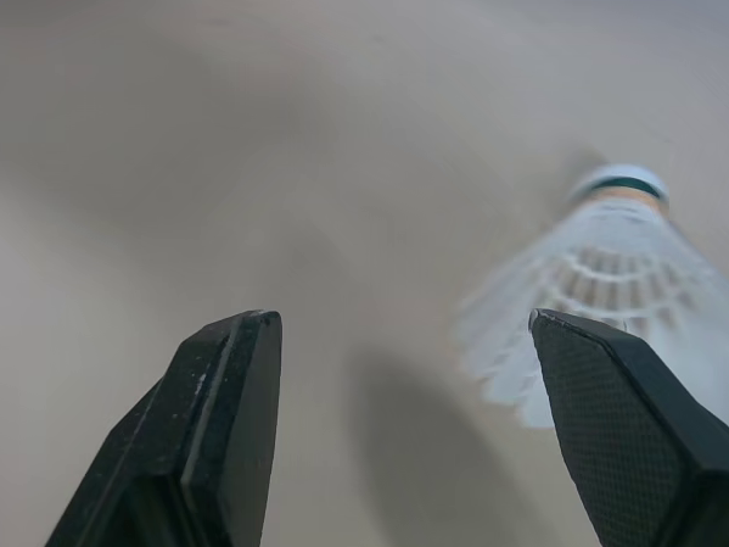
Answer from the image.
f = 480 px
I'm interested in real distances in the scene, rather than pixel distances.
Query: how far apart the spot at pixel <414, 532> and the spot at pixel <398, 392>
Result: About 2.9 centimetres apart.
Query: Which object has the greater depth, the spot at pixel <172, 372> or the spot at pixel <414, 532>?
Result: It's the spot at pixel <414, 532>.
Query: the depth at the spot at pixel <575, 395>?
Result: Approximately 8.2 centimetres.
